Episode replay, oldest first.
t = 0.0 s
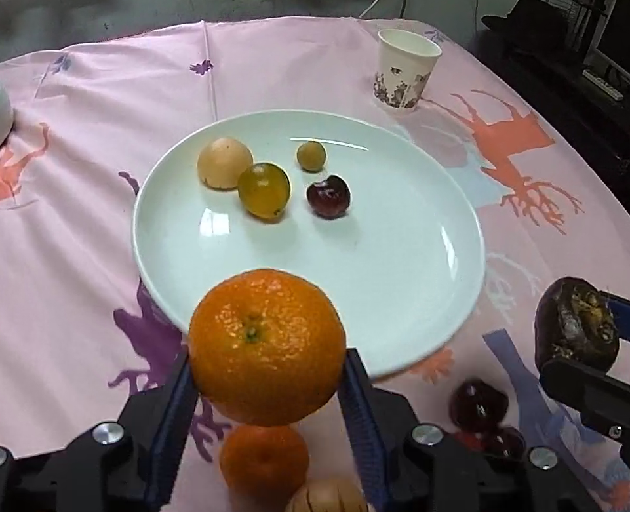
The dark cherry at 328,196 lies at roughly 302 millimetres from the camera.
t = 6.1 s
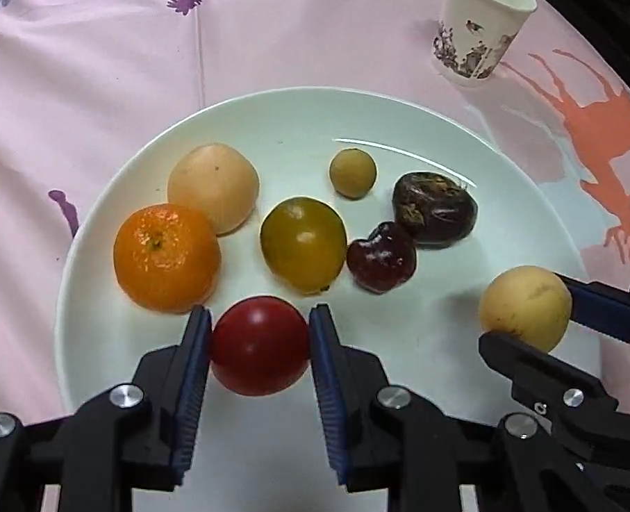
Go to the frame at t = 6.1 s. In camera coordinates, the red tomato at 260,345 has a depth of 120 millimetres.
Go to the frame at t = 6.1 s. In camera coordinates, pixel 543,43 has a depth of 344 millimetres.
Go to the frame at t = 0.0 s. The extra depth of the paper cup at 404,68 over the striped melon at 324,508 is 226 millimetres.
